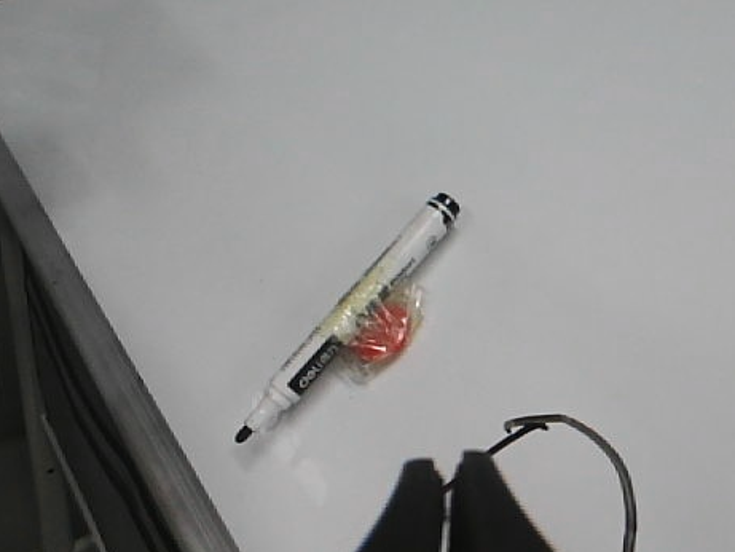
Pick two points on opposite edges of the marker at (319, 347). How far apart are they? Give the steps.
Real span ≈ 14.0 cm
Opposite edges: (237, 441), (452, 199)
Apparent span = √((452 − 237)² + (441 − 199)²) = 324 px
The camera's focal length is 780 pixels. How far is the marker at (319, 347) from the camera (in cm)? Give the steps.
Depth = focal length × real span ÷ apparent span = 780 × 14.0 ÷ 324 = 33.7 cm
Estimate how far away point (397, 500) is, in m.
0.10
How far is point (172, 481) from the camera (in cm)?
34.6
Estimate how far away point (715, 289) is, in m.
0.32
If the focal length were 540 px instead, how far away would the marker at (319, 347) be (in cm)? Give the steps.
Depth = focal length × real span ÷ apparent span = 540 × 14.0 ÷ 324 = 23.3 cm
